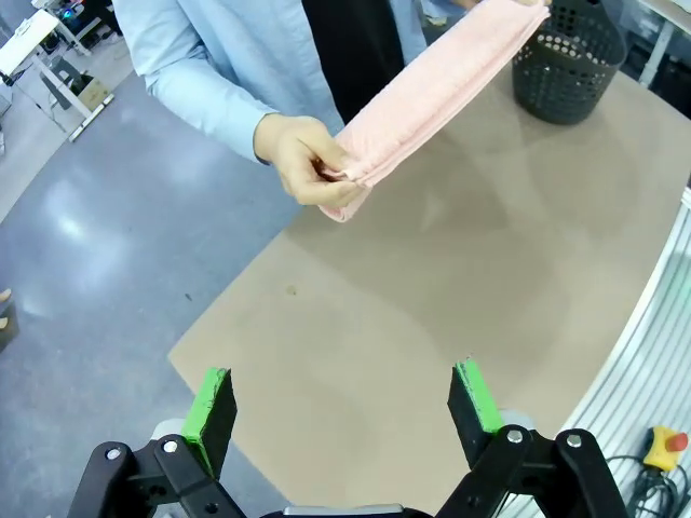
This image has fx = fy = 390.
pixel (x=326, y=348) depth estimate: 63 cm.
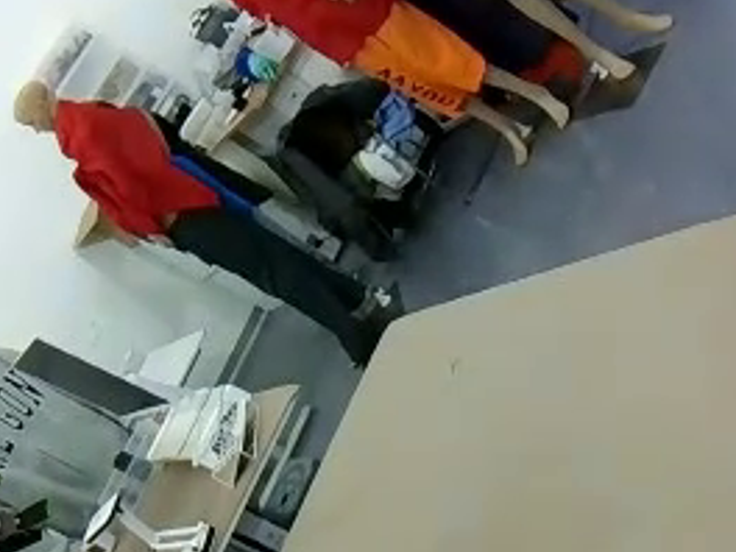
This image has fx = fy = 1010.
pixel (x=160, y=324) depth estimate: 453 cm.
